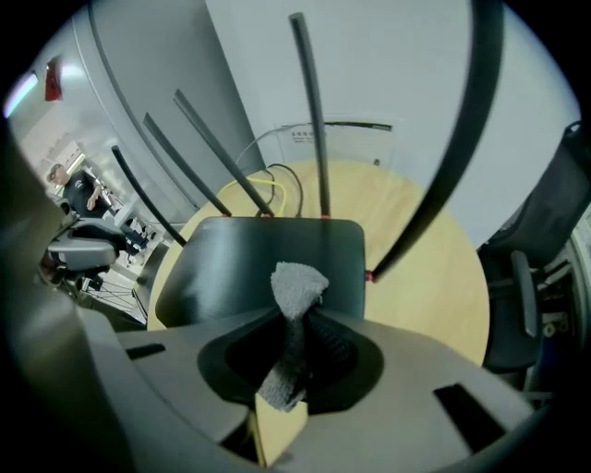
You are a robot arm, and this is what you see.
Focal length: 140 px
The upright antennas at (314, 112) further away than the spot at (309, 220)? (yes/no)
No
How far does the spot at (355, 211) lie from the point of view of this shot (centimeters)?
It's about 22.0 centimeters away.
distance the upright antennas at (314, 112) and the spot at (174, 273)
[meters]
My estimate is 0.258 meters.
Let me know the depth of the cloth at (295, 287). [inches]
The depth is 4.0 inches.
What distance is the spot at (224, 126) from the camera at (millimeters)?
That's 428 millimeters.
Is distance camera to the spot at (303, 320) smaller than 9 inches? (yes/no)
Yes
